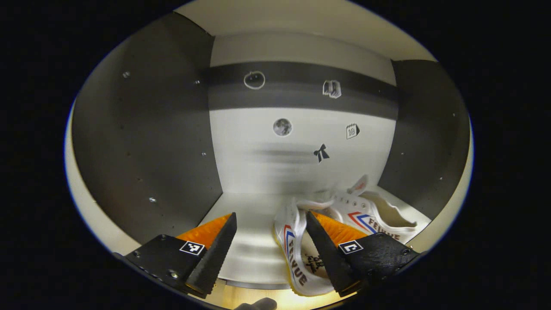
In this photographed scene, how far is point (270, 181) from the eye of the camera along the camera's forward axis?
1.052 ft

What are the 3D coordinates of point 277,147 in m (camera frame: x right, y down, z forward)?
(0.005, -0.023, 0.284)

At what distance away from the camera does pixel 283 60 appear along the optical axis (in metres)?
0.205

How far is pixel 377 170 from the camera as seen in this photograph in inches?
12.81

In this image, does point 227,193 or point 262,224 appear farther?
point 227,193

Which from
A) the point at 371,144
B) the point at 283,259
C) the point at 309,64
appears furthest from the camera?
the point at 371,144

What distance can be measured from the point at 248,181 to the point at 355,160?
276 millimetres

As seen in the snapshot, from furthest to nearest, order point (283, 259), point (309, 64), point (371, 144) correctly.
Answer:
point (371, 144) → point (309, 64) → point (283, 259)

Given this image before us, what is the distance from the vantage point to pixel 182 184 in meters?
0.168

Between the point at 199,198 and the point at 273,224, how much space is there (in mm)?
143

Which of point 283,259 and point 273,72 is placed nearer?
point 283,259

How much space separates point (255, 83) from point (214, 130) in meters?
0.136

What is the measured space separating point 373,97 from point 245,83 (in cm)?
29.4

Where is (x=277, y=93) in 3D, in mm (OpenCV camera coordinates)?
(6, -135, 236)

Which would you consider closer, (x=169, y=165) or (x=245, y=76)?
(x=169, y=165)

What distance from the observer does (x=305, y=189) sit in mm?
337

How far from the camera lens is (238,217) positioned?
0.773 feet

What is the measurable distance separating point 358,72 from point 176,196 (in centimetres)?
43.5

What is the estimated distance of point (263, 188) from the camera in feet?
1.082

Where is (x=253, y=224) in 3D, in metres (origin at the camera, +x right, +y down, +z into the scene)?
(-0.038, 0.137, 0.217)

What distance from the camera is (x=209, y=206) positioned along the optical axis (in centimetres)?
25.3

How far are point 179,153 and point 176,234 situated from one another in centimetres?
13.2

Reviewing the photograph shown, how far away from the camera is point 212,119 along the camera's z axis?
253 millimetres
